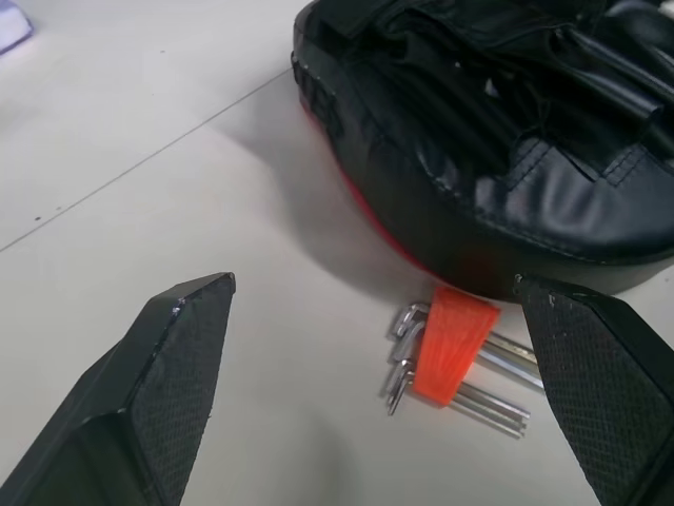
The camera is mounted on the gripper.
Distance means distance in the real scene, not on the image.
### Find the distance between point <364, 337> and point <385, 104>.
I get 0.097 m.

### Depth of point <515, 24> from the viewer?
It's roughly 0.169 m from the lens.

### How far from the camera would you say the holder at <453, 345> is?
Looks like 0.163 m.

